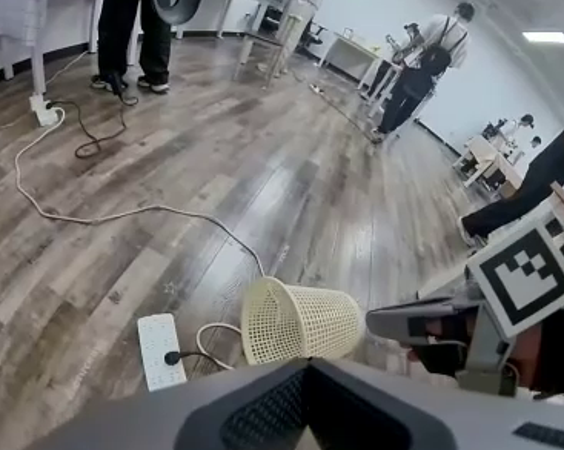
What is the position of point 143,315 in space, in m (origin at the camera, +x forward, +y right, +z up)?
(0.535, -0.365, -0.227)

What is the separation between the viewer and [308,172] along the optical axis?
1256 mm

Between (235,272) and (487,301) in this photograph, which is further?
(235,272)

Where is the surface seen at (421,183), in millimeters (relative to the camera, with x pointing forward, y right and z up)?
(2006, 1343, 429)

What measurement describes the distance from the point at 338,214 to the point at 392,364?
715 millimetres

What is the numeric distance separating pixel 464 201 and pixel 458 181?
73.2 centimetres

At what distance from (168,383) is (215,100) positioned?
5.070 feet

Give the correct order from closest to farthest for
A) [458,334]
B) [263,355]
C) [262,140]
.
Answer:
1. [458,334]
2. [263,355]
3. [262,140]

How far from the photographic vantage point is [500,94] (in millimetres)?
3398

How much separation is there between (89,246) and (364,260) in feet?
3.339

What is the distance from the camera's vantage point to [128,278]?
578mm

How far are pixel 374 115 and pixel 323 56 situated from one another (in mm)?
2298

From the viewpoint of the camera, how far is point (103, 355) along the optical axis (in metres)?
0.435

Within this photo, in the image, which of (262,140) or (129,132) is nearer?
(129,132)

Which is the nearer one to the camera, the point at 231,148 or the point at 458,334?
the point at 458,334

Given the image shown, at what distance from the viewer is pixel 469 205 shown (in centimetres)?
244.8

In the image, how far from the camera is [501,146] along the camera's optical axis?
3.678m

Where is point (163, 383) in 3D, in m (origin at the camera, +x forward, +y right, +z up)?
(0.430, -0.278, -0.350)

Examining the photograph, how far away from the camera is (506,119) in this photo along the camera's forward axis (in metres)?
3.607

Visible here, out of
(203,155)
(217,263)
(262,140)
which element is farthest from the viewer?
(262,140)

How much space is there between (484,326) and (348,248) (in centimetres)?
87.5

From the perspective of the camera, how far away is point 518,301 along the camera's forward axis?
106mm

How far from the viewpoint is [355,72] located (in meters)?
4.405
